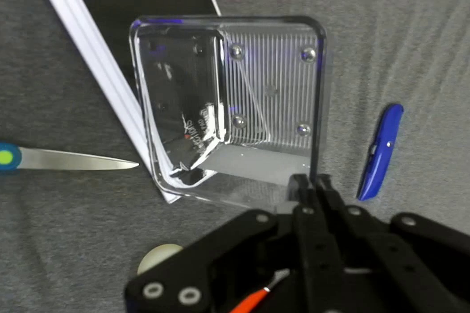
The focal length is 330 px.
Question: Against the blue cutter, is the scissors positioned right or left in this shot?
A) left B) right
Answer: A

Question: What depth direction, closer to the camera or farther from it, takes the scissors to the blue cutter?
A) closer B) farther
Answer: B

